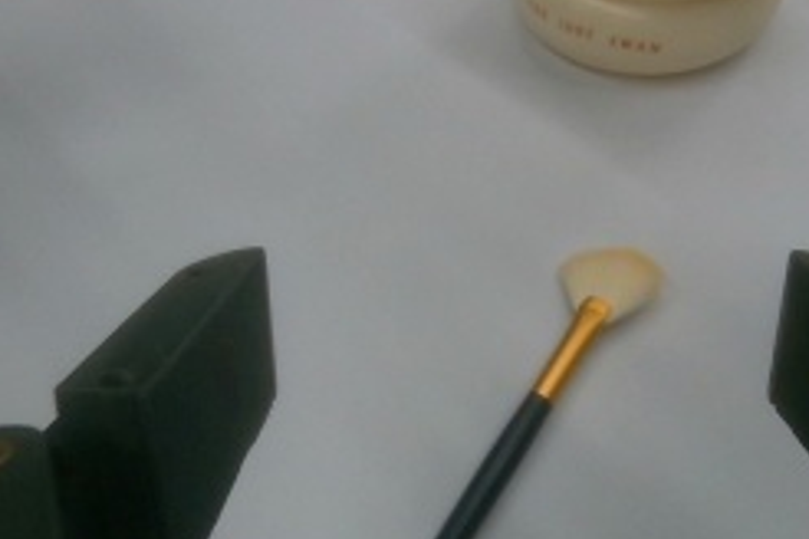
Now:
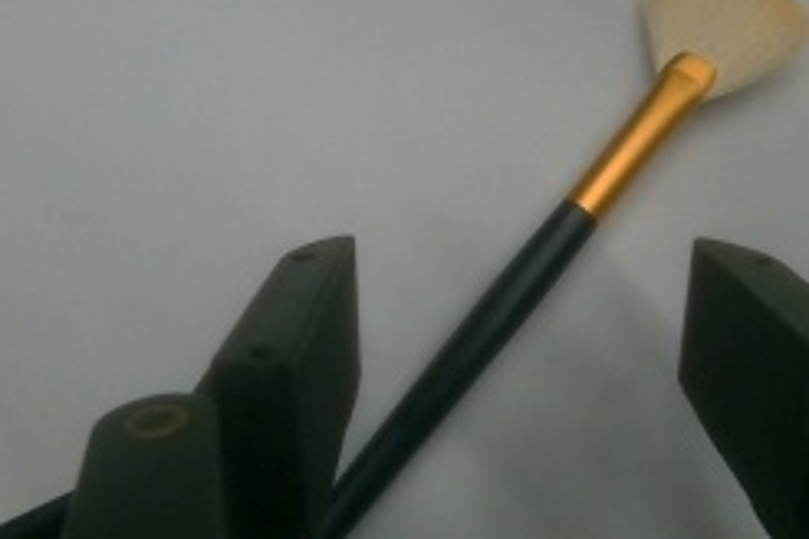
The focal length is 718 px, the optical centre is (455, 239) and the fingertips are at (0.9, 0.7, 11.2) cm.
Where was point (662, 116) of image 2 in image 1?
[583, 335]
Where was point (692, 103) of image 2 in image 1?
[599, 326]
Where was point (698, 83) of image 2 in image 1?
[602, 314]
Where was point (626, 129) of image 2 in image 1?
[561, 345]
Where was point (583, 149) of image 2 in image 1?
[533, 363]
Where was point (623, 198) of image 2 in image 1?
[567, 387]
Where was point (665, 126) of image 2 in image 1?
[586, 341]
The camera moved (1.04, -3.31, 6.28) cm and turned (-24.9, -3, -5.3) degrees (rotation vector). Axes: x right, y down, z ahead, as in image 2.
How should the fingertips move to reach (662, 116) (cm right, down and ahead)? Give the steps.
Match in image 1: (583, 335)
Lens distortion: small
With the camera's turn undone = (583, 335) rotated by (24.9, 3, 5.3) degrees = (633, 29)
Shift in y = 29 - 116 = -87 px
Pixels from centre = 29 - 239 = -210 px
Depth = (focal length × move down - pixels from centre × move ahead) / shift = (718 × (-3.31) - (-210) × 6.28) / (-87) = (-2376.58 - (-1318.8)) / (-87) = -1057.78 / (-87) = 12.2 cm
Right of the camera = (x - centre x) × depth / focal length = (662 - 455) × 12.2 / 718 = 3.5 cm
Down from the camera = (y - centre y) × depth / focal length = (116 - 239) × 12.2 / 718 = -2.1 cm
Offset = (right, down, depth) - fingertips = (3.5, -2.1, 12.2) - (0.9, 0.7, 11.2) = (2.6, -2.8, 1.0) cm
Between the fingers? no
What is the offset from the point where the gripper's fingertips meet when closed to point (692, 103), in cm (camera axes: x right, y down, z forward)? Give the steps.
Match in image 1: (599, 326)
Lens distortion: small
With the camera's turn undone = (599, 326) rotated by (24.9, 3, 5.3) degrees = (652, 21)
Shift in y = 21 - 103 = -82 px
Pixels from centre = 21 - 239 = -218 px
Depth = (focal length × move down - pixels from centre × move ahead) / shift = (718 × (-3.31) - (-218) × 6.28) / (-82) = (-2376.58 - (-1369.04)) / (-82) = -1007.54 / (-82) = 12.3 cm
Right of the camera = (x - centre x) × depth / focal length = (692 - 455) × 12.3 / 718 = 4.1 cm
Down from the camera = (y - centre y) × depth / focal length = (103 - 239) × 12.3 / 718 = -2.3 cm
Offset = (right, down, depth) - fingertips = (4.1, -2.3, 12.3) - (0.9, 0.7, 11.2) = (3.2, -3.0, 1.1) cm
Between the fingers? no
